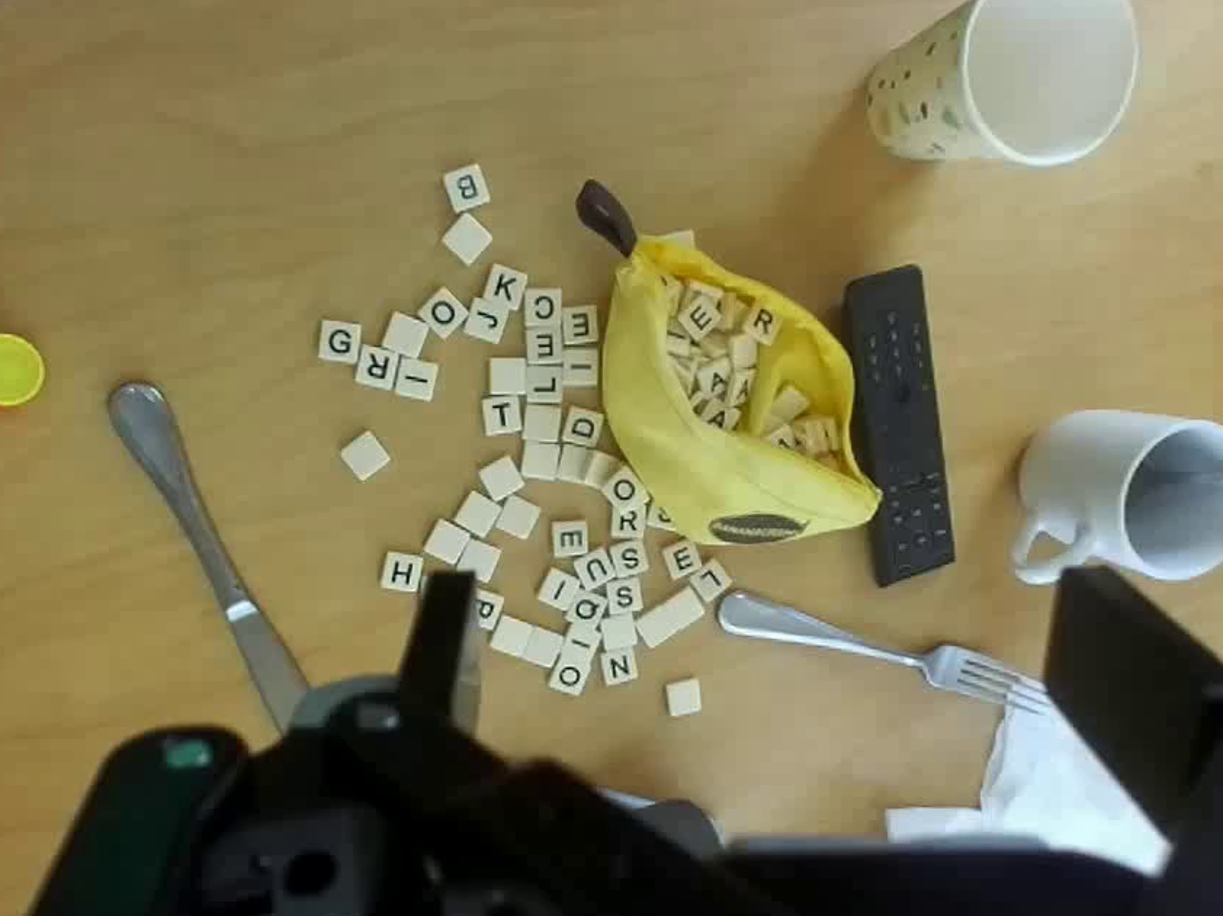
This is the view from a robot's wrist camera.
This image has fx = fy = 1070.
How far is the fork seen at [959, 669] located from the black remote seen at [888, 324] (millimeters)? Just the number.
214
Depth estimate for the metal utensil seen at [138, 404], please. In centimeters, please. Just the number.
50.4
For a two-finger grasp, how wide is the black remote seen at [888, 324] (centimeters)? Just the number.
4.8
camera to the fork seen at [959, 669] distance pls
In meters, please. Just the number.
0.630
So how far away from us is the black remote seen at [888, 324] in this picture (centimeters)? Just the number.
56.6
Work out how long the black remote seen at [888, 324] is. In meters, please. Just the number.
0.170
